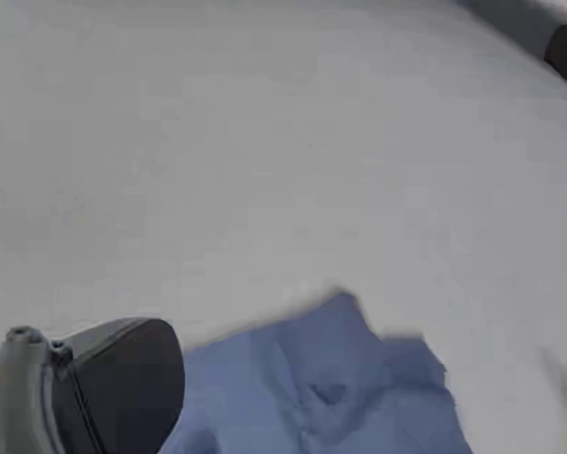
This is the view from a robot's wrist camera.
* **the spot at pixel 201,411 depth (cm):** 21
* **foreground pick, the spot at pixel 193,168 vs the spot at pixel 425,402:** spot at pixel 425,402
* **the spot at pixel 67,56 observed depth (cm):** 48
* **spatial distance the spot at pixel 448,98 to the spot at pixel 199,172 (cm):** 38
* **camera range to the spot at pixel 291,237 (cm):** 32
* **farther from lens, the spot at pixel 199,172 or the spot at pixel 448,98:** spot at pixel 448,98
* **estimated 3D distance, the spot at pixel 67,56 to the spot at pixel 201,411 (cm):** 49
